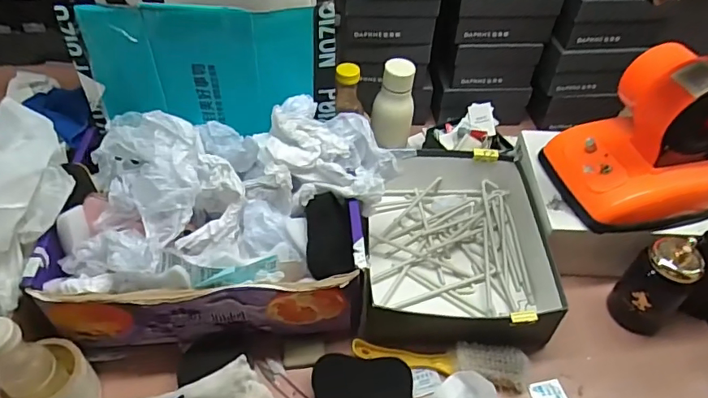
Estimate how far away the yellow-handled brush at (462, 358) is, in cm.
69.3
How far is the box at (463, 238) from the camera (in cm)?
80.7
